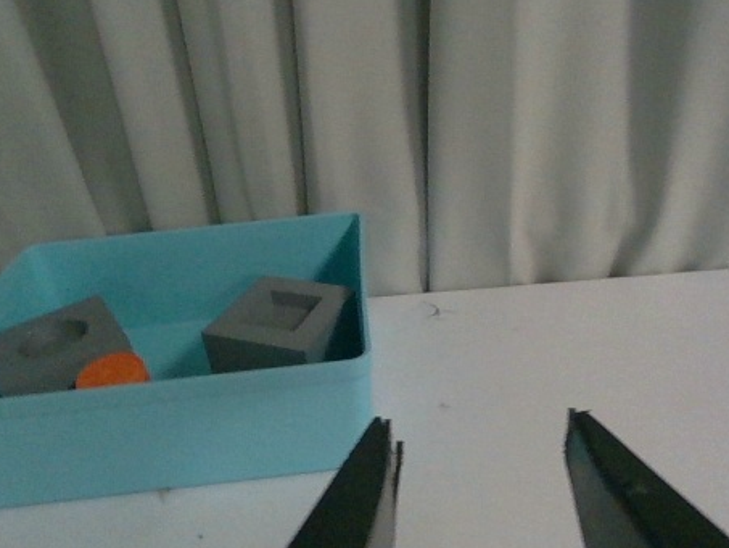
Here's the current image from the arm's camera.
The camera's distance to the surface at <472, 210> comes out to 61 cm.
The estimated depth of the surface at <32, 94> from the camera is 56 cm.
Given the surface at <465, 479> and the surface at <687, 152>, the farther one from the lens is the surface at <687, 152>.
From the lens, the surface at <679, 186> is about 60 cm away.
